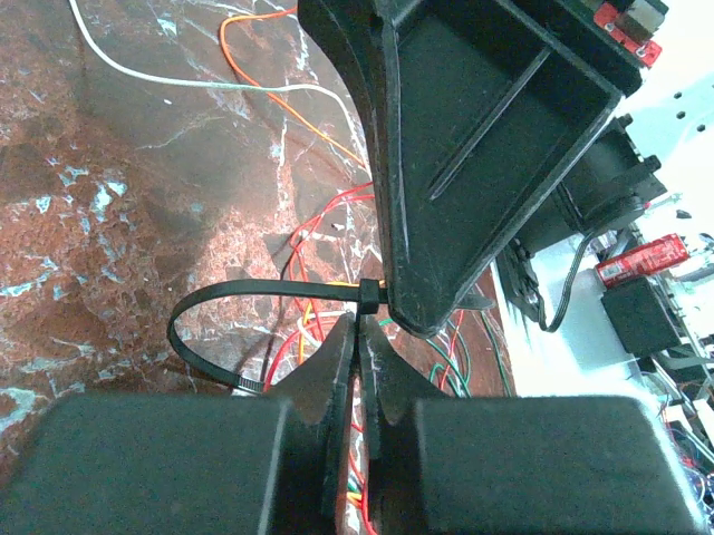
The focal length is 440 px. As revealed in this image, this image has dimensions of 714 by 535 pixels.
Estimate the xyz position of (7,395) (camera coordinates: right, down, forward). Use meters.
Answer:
(-0.085, 0.031, 0.105)

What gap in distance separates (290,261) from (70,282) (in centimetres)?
9.2

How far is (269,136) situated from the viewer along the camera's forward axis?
23.3 cm

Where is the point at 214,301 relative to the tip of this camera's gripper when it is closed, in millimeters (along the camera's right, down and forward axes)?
(-47, -6, 12)

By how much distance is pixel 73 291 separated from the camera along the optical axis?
126mm

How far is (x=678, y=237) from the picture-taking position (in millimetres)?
724

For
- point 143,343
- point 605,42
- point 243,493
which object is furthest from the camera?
point 143,343

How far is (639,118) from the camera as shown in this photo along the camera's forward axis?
0.356 metres

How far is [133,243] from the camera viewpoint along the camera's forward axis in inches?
5.80

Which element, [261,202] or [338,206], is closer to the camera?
[261,202]

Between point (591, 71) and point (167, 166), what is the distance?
0.149 metres

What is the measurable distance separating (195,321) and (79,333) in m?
0.037

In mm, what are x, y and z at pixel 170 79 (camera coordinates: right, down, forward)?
(-85, -85, 194)

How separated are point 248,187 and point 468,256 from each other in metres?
0.128

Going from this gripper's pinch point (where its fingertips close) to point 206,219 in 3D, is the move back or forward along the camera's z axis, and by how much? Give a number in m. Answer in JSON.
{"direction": "forward", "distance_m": 0.027}

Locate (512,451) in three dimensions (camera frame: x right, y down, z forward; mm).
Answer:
(11, 13, 32)

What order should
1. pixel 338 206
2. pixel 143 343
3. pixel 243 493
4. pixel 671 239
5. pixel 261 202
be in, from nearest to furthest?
pixel 243 493, pixel 143 343, pixel 261 202, pixel 338 206, pixel 671 239

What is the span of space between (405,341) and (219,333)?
117 millimetres

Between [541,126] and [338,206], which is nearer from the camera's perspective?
[541,126]

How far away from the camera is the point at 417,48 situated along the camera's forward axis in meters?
0.114

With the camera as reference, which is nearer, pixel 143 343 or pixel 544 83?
pixel 544 83

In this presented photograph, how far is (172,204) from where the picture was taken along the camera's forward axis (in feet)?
0.545

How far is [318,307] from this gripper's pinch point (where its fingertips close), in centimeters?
5.4

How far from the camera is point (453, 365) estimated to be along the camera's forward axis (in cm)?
26.9

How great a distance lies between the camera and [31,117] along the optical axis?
0.140 meters

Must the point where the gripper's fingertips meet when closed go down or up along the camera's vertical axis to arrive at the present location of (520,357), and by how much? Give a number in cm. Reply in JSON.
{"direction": "down", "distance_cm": 5.5}

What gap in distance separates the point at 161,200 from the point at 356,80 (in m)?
0.085
